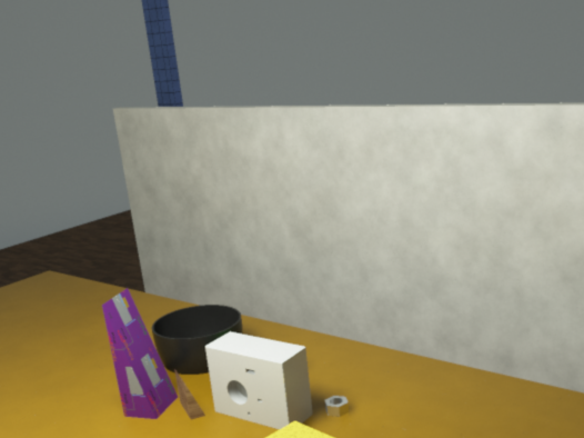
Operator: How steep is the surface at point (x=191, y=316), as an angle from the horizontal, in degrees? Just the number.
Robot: 88
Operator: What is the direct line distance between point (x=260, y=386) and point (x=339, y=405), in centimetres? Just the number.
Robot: 9.8
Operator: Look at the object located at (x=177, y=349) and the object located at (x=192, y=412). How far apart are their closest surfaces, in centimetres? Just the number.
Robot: 6.9
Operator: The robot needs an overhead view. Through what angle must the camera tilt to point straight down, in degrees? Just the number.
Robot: 76
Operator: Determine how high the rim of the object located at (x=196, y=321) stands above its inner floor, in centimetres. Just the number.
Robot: 5.6
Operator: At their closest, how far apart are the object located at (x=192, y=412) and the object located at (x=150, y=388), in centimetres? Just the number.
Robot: 1.1
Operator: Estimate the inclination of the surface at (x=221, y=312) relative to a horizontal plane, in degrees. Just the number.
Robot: 88
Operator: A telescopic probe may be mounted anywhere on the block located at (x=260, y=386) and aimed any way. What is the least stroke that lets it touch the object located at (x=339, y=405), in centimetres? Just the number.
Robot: 1.7
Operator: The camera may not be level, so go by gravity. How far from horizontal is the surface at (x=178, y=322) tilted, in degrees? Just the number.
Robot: 87
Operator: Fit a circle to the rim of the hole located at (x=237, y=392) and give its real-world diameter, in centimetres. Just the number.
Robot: 3.1
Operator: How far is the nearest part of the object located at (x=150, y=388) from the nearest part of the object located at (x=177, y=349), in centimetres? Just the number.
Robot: 5.4
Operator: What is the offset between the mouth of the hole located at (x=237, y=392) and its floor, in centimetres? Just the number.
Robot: 1.7
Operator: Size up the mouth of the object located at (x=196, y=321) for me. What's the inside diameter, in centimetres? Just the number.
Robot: 12.3
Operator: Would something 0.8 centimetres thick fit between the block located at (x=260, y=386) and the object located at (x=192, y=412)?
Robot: Yes.
